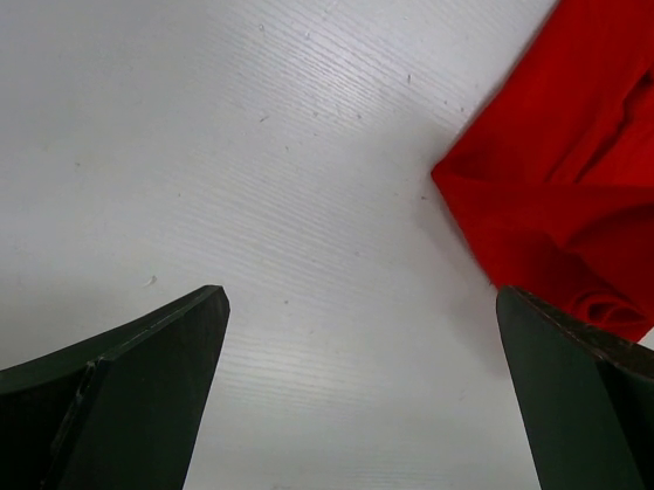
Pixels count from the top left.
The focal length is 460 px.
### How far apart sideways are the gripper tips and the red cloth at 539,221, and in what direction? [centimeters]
right by 9.9 centimeters

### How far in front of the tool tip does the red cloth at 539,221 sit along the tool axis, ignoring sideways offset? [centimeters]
9.4 centimeters

